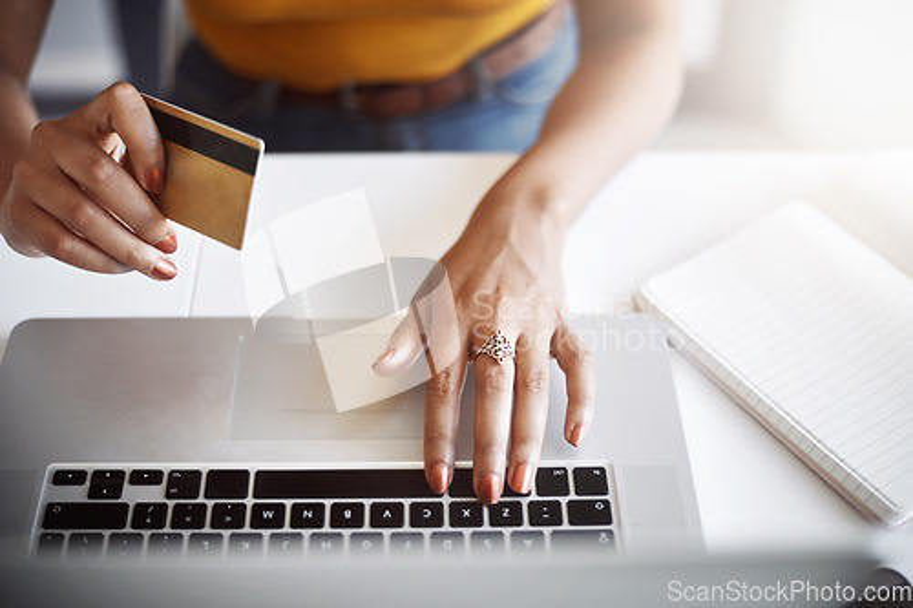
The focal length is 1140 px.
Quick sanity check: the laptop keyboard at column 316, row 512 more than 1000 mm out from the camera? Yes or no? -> No
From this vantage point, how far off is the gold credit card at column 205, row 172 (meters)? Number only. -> 0.537
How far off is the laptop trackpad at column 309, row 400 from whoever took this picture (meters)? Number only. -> 0.594
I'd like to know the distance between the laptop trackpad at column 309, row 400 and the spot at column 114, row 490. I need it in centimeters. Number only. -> 10.7
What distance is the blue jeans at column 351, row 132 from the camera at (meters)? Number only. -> 0.894
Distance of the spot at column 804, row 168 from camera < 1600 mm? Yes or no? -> Yes
